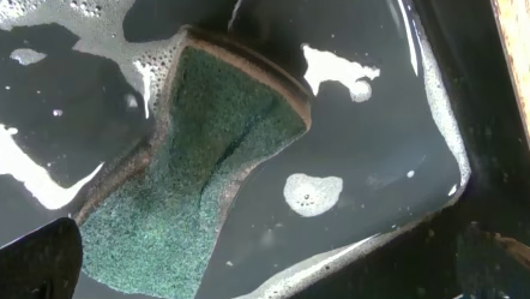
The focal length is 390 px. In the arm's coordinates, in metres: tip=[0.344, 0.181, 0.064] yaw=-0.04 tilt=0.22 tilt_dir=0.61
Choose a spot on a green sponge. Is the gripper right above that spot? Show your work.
Green sponge: pixel (235, 114)
Spot straight below the gripper: (245, 161)
Gap right in the image: about -0.003 m
Gap up in the image: about 0.018 m
Image right, in the arm's axes = (cos(yaw), sin(yaw)) = (cos(-0.04), sin(-0.04)) = (0.999, -0.040)
Image up, in the arm's axes = (-sin(yaw), cos(yaw)) = (0.040, 0.999)
Move = gap right * image right + gap up * image up = -0.003 * (0.999, -0.040) + 0.018 * (0.040, 0.999) = (-0.002, 0.018) m
Target = tip + move = (0.344, 0.181) + (-0.002, 0.018) = (0.342, 0.199) m
Length of the move = sqrt((-0.002)^2 + 0.018^2) = 0.018 m
Lined up (within 0.02 m)? 0.018 < 0.02, so yes
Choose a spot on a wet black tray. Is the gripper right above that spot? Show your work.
Wet black tray: pixel (397, 282)
Spot straight below the gripper: (245, 161)
Gap right in the image: about 0.066 m
Gap up in the image: about -0.064 m
Image right, in the arm's axes = (cos(yaw), sin(yaw)) = (cos(-0.04), sin(-0.04)) = (0.999, -0.040)
Image up, in the arm's axes = (-sin(yaw), cos(yaw)) = (0.040, 0.999)
Move = gap right * image right + gap up * image up = 0.066 * (0.999, -0.040) + (-0.064) * (0.040, 0.999) = (0.063, -0.067) m
Target = tip + move = (0.344, 0.181) + (0.063, -0.067) = (0.407, 0.114) m
Length of the move = sqrt(0.063^2 + (-0.067)^2) = 0.092 m
Lined up (within 0.02 m)? 0.092 >= 0.02, so no
